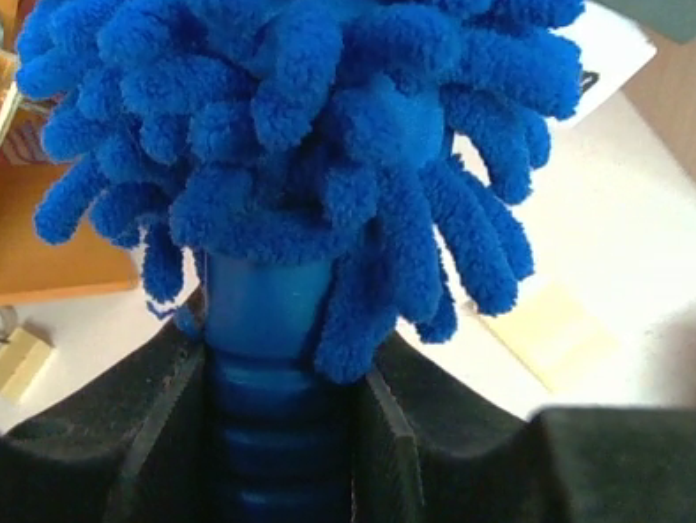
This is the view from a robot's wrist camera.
I'm trying to figure out how much farther back pixel (272, 495) is than pixel (274, 117). Any idea? Tell me briefly.

Close to 2.3 cm.

I'm trying to figure out how much farther back pixel (108, 246) is than pixel (205, 500). Any idea? Tell me briefly.

Close to 46.0 cm.

Given 5 cm, is pixel (481, 13) nearer the camera than that? True or false?

False.

How far does the camera sit from pixel (68, 113)? Tell me briefly.

Around 10.3 cm.

Depth to pixel (53, 227), please. Answer in a sentence.

It's about 11.0 cm away.

